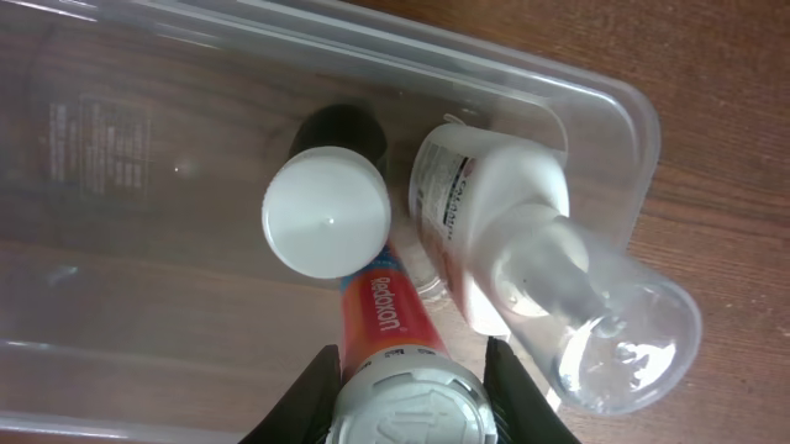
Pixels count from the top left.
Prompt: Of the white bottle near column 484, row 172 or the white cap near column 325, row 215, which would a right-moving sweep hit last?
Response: the white bottle

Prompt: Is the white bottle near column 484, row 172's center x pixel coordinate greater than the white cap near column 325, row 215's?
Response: yes

